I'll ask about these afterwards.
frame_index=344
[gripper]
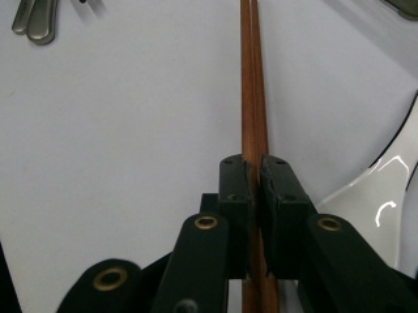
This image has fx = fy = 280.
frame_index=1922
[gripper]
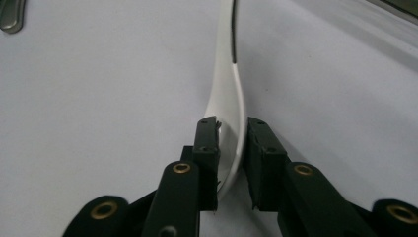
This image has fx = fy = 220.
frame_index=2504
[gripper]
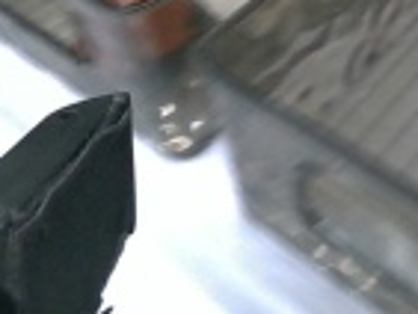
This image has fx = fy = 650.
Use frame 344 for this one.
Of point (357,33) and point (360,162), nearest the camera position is point (360,162).
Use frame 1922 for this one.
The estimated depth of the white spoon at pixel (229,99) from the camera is 4 in.
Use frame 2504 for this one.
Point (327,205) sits 7 in from the camera.
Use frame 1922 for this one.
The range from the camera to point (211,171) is 3 in.
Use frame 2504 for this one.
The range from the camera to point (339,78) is 10 in.
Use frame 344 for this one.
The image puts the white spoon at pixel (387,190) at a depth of 5 in.
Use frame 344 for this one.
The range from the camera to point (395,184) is 5 in.
